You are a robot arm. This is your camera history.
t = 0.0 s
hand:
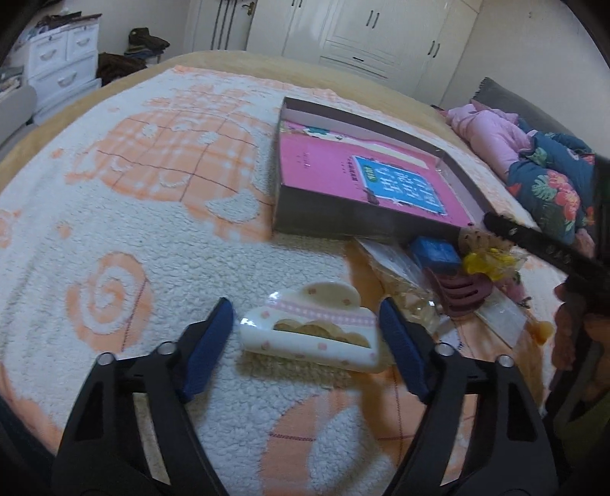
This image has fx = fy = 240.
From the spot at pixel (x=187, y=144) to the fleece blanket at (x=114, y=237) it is 13.3 centimetres.
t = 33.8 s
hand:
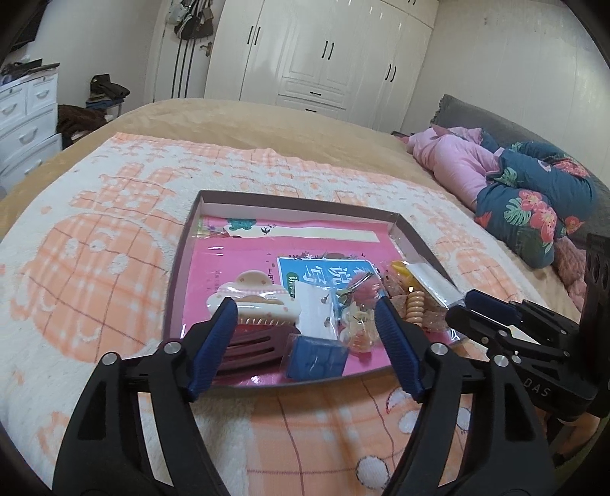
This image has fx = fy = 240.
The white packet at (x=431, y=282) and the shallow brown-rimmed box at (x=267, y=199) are 21.7 centimetres apart.
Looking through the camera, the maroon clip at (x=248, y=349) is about 15.0 centimetres away.
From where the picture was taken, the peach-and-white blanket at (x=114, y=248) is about 19.5 centimetres away.
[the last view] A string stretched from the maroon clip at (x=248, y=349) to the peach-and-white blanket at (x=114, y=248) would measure 18.7 centimetres.
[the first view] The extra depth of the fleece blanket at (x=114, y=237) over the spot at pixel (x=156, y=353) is 5.4 centimetres.
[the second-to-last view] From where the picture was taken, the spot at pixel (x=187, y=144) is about 20.8 centimetres away.
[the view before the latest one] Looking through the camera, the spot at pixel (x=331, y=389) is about 10.1 centimetres away.
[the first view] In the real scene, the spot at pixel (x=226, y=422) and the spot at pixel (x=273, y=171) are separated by 20.1 centimetres, point to point.
